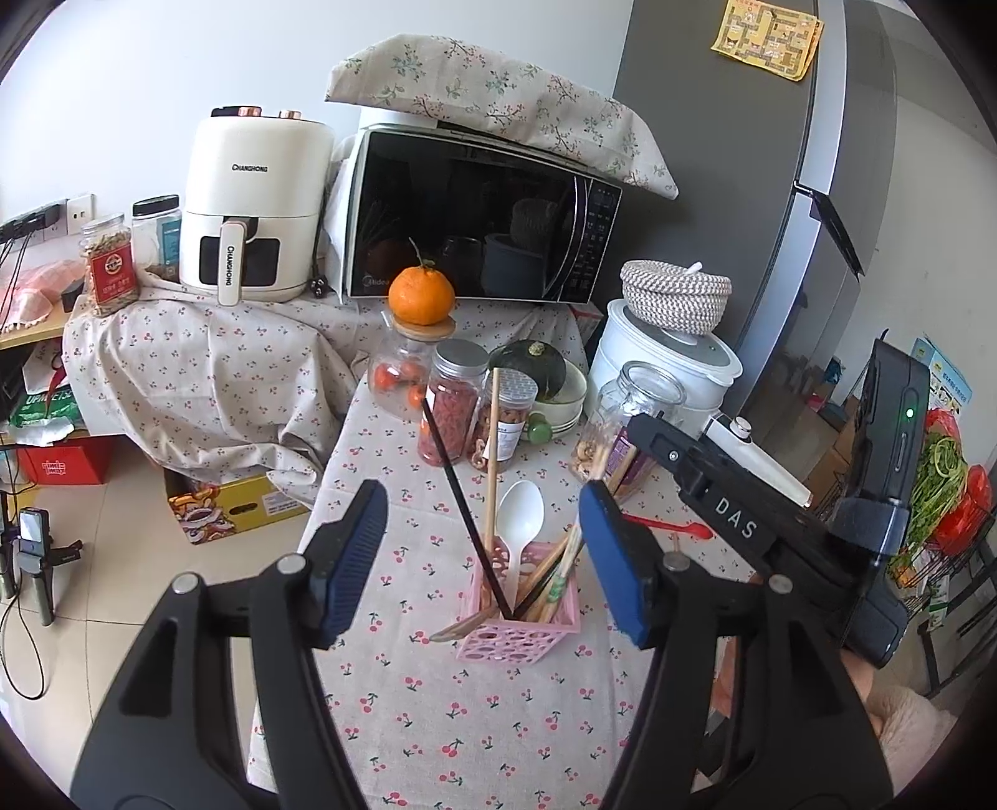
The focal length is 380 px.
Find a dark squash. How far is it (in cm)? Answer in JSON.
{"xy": [534, 358], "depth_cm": 51.5}
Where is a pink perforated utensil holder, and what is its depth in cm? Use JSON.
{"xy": [500, 642], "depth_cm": 24.3}
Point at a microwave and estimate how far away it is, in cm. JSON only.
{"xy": [510, 220], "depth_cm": 55.1}
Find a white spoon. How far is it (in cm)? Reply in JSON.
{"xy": [521, 507], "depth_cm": 26.9}
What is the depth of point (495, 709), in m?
0.231
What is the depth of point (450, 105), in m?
0.378
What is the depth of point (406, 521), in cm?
37.8
